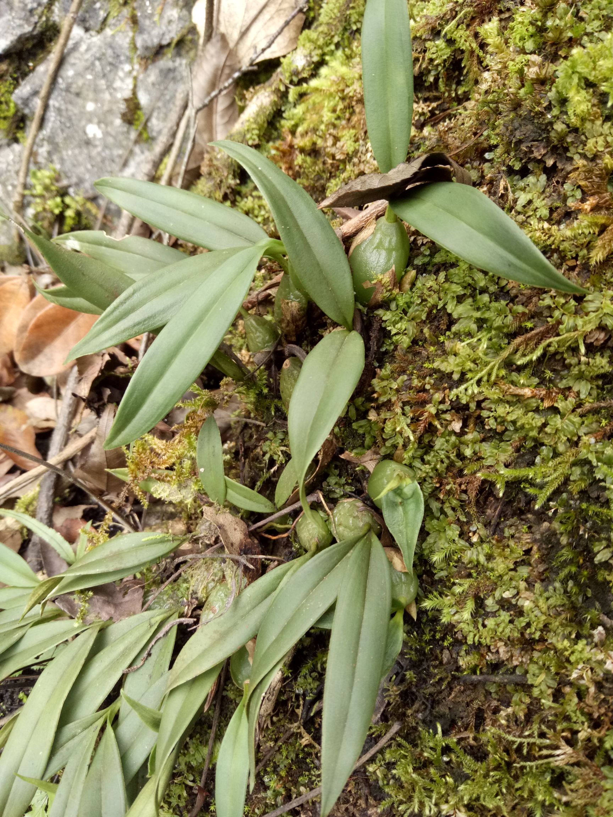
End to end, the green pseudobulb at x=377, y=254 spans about 1.4 inches.
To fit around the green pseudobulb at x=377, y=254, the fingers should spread 0.9 inches.
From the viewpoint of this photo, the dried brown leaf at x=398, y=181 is 8.4 inches away.
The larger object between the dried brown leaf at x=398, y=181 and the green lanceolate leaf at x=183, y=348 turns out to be the green lanceolate leaf.
